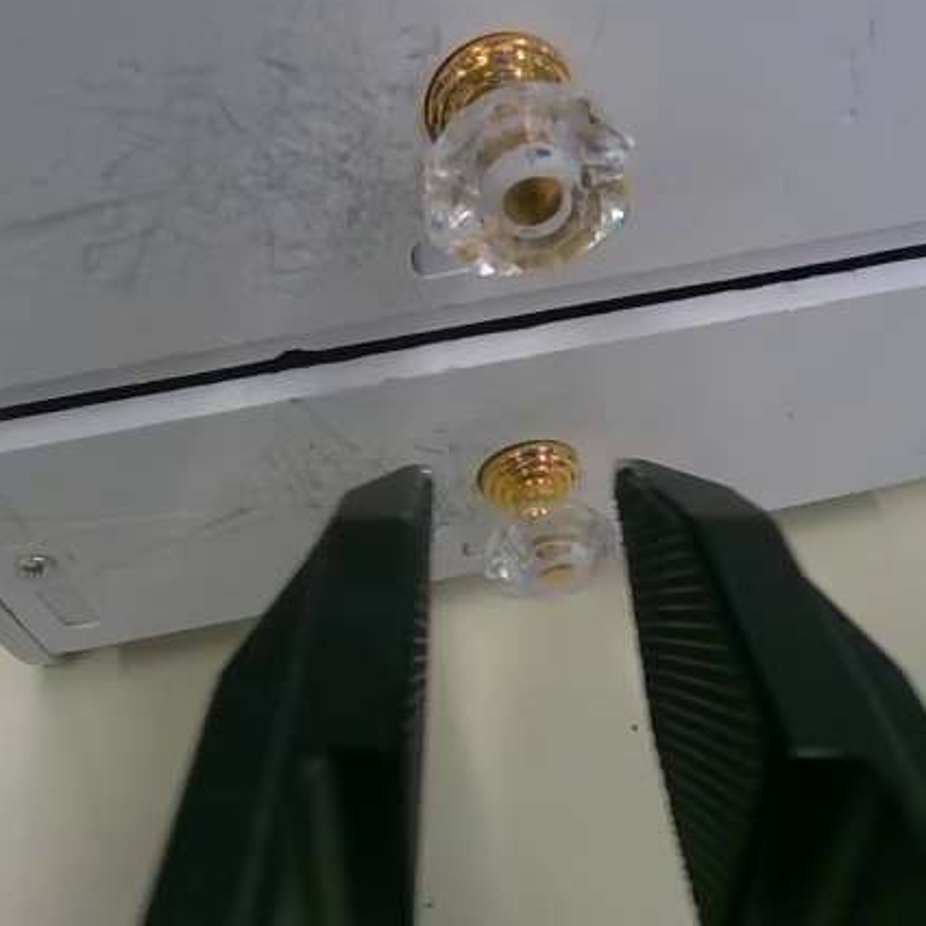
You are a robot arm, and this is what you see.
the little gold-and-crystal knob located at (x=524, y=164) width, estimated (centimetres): 1.7
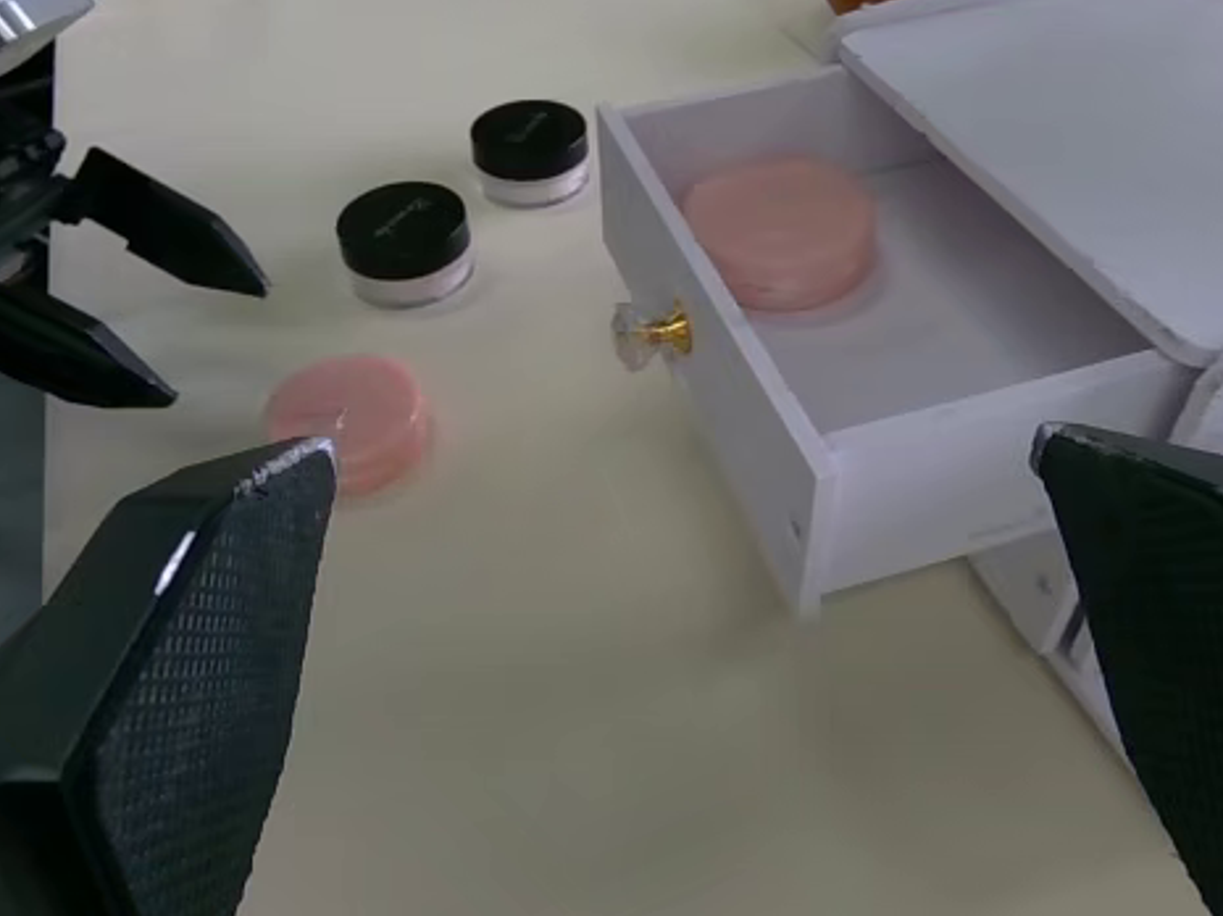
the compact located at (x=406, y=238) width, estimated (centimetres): 5.1
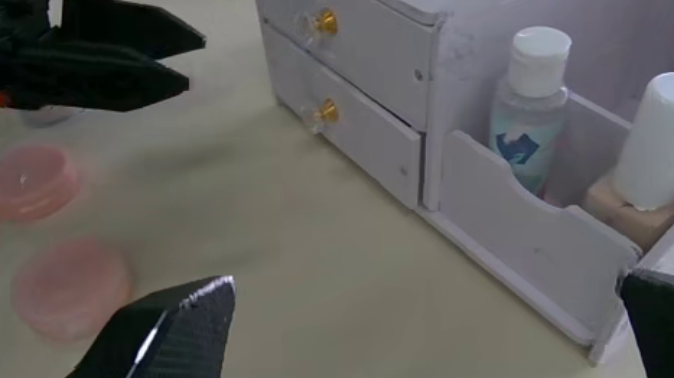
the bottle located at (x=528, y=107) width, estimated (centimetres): 3.1
